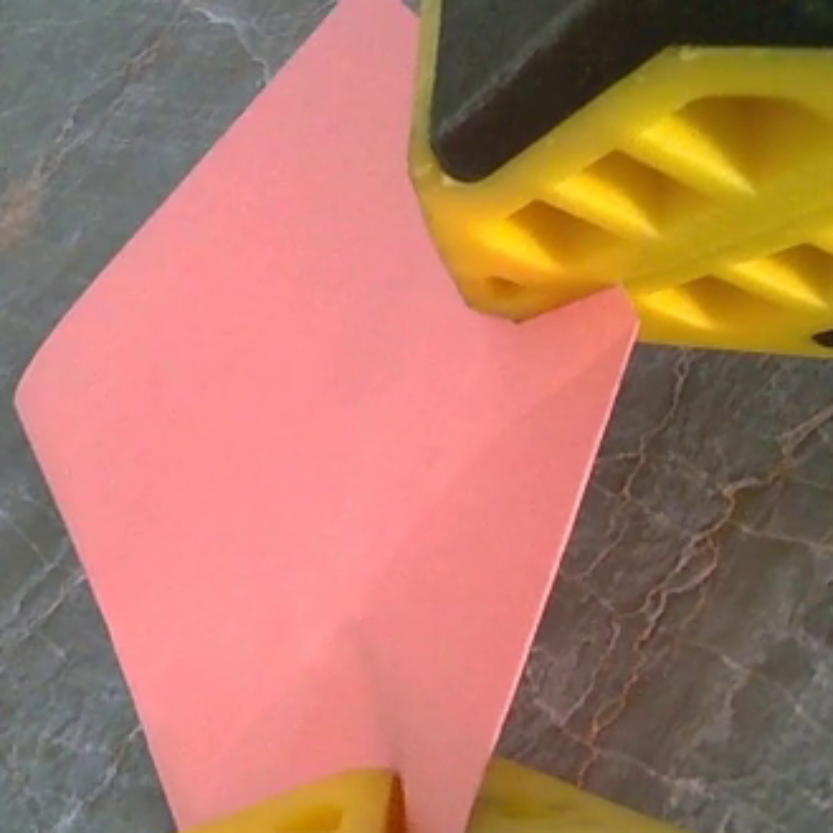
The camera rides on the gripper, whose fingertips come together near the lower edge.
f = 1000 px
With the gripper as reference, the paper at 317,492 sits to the left.
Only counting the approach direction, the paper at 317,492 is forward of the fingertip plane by 2.5 inches.
